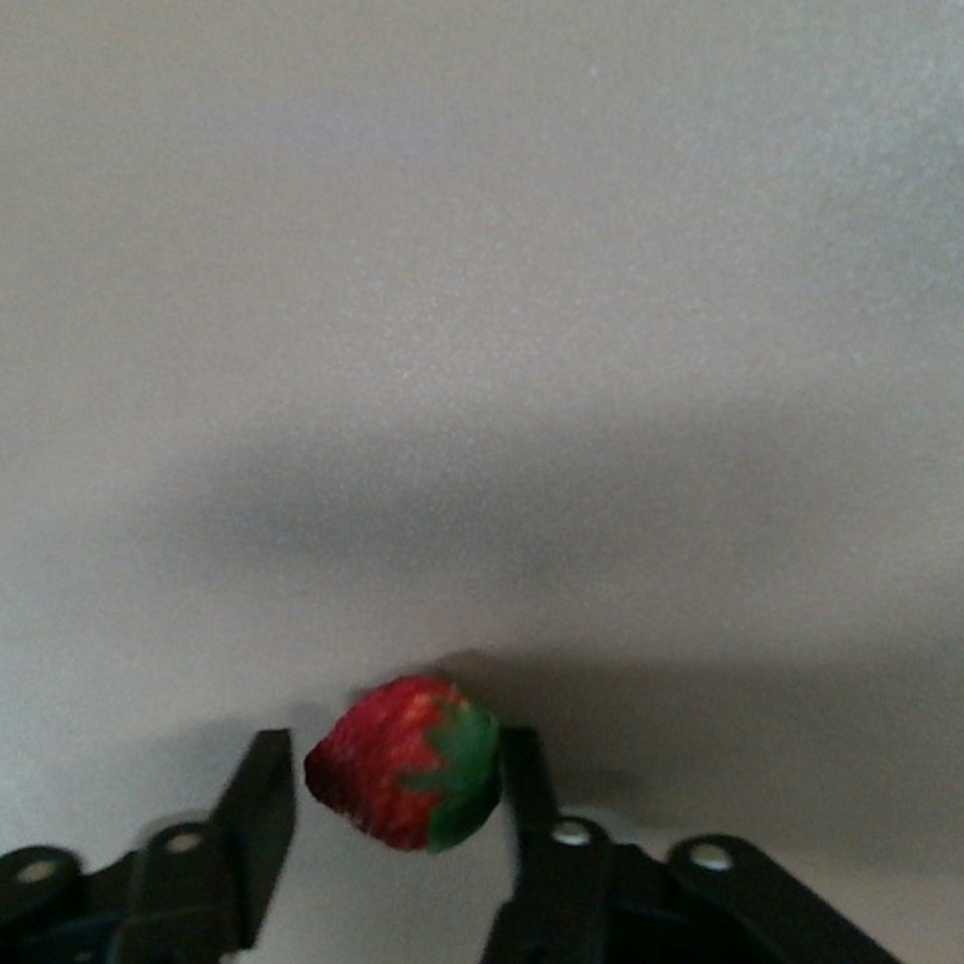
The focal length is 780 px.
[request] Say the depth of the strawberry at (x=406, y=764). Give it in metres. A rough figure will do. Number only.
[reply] 0.14
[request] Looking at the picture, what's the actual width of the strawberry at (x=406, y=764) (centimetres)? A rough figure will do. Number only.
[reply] 3
